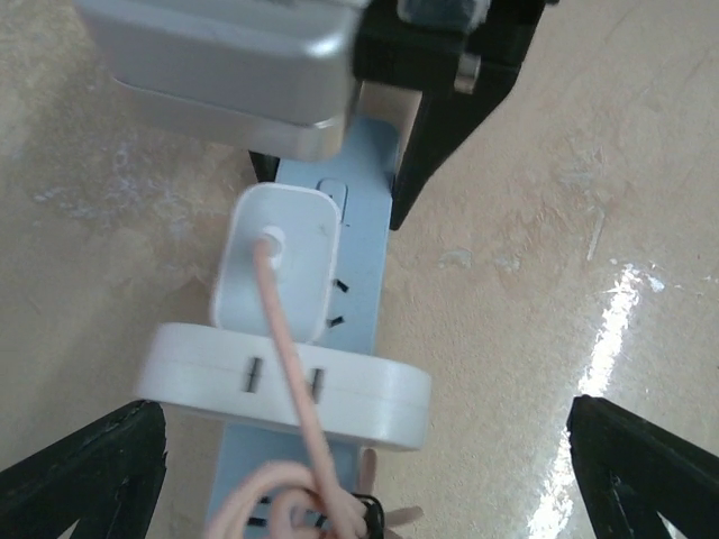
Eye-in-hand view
### How far from the camera would you say the point at (48, 131) is?
A) 0.190 m B) 0.398 m
A

### which of the point at (81, 290) and the point at (293, 89) does the camera see from farther away
A) the point at (81, 290) B) the point at (293, 89)
A

### 0.3 m — is the point at (118, 109) closer than that to the camera?
A) Yes B) No
A

### dist the point at (75, 300) to the point at (118, 109)?
A) 0.177 m B) 0.043 m C) 0.087 m D) 0.359 m
C

### Tell me how far it is between the point at (293, 89) and the point at (81, 290).
A) 0.302 m B) 0.151 m
B

